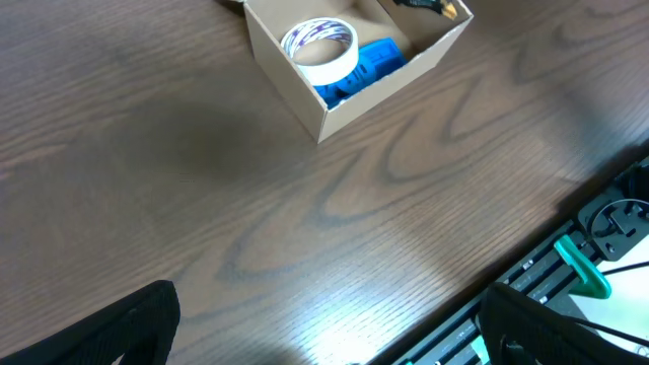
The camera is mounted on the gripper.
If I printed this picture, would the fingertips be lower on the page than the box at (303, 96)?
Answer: Yes
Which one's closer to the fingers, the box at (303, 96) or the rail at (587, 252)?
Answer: The box
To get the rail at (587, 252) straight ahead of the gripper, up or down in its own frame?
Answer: Down
